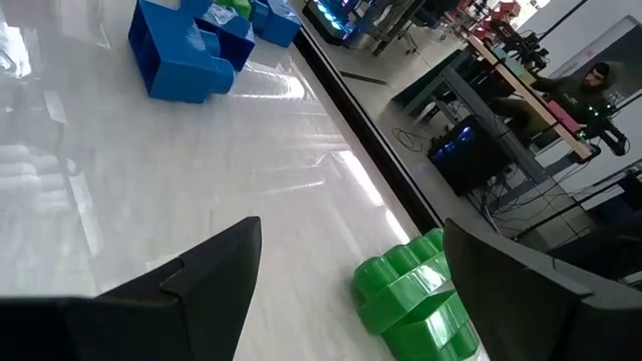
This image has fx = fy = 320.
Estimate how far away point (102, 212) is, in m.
0.16
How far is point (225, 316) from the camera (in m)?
0.08
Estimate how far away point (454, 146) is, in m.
2.70
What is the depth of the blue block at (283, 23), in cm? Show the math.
True size ≈ 3.6 cm
Opposite edges: (268, 20), (299, 27)
Size in pixels = sqrt((299 - 268)^2 + (27 - 20)^2) = 32 px
Distance from the camera = focal length * true size / size in pixels = 320 * 3.6 / 32 = 36.0 cm
